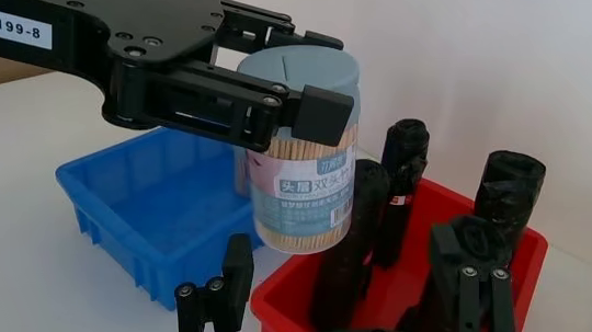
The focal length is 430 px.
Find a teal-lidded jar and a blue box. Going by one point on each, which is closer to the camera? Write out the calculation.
Teal-lidded jar: pixel (302, 180), depth ~ 16.8 cm
Blue box: pixel (152, 196), depth ~ 50.0 cm
Depths: 16.8 < 50.0
Answer: teal-lidded jar
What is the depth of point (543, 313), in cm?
42.4
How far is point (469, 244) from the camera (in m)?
0.268
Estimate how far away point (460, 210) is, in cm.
46.0
